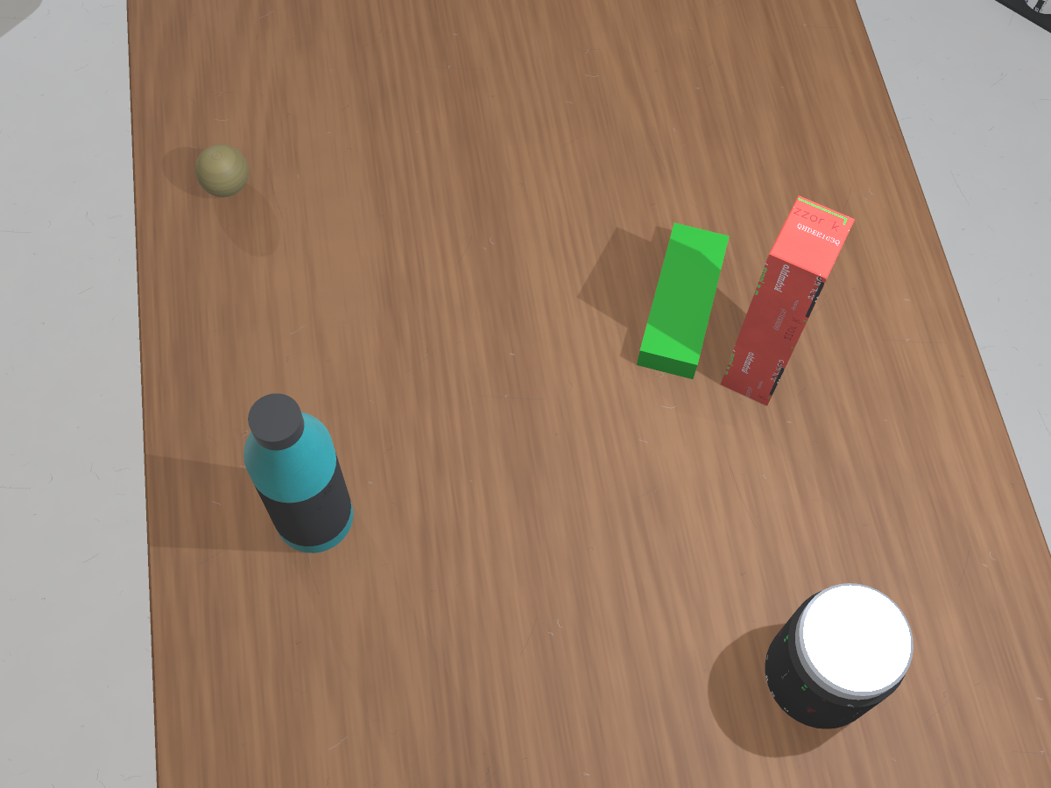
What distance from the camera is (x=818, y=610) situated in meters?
0.741

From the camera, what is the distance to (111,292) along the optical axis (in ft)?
5.568

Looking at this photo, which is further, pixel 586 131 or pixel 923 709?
pixel 586 131

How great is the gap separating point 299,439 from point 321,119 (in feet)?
1.237

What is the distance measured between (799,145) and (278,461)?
512 millimetres

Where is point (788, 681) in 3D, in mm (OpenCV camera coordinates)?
(161, 176, 767)

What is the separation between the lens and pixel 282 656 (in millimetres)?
821

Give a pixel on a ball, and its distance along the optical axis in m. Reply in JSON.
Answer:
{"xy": [222, 171], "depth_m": 0.938}

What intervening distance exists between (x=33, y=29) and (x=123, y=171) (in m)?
0.305

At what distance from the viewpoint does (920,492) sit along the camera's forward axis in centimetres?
87.8

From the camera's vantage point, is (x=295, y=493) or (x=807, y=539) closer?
(x=295, y=493)

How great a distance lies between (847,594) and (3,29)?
1640 millimetres

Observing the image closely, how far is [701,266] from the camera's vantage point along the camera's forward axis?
0.925 meters

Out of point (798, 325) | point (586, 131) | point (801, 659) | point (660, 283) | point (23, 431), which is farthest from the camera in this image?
point (23, 431)

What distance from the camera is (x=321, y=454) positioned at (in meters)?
0.746

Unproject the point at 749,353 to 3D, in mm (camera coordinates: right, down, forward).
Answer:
(152, -28, 853)

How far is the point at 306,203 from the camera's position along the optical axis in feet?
3.180

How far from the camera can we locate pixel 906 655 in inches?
28.76

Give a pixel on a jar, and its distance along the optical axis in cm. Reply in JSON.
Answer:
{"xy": [839, 656], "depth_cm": 72.9}
